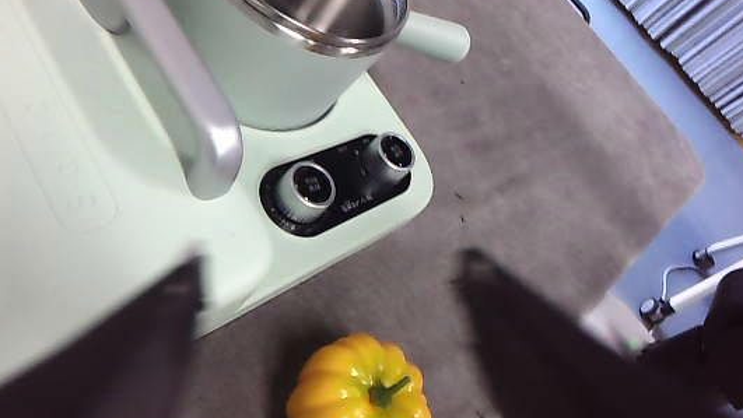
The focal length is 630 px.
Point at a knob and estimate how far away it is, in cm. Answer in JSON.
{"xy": [304, 190], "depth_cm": 37.5}
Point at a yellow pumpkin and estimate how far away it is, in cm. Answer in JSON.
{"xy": [357, 400], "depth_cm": 33.7}
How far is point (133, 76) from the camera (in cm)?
33.8
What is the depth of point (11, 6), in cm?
32.6
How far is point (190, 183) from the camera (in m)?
0.314
